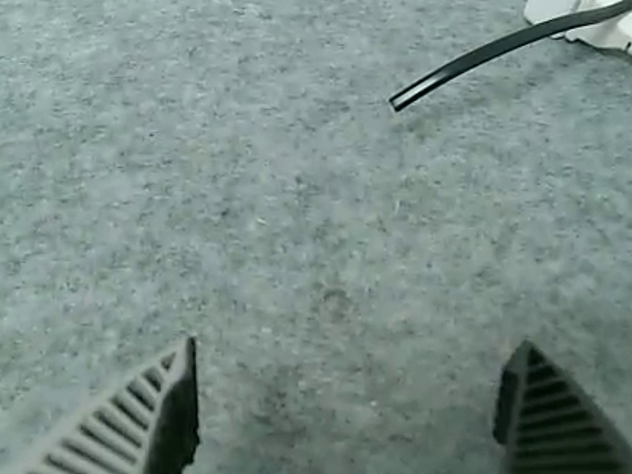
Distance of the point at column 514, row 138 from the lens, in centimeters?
Roughly 26 cm.

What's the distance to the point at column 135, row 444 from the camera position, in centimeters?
Roughly 9 cm from the viewpoint.

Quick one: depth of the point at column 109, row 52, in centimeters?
About 30 cm.

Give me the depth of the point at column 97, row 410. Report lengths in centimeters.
Close to 10 cm.

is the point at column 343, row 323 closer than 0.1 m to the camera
No.

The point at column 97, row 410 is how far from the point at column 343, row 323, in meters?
approx 0.12 m

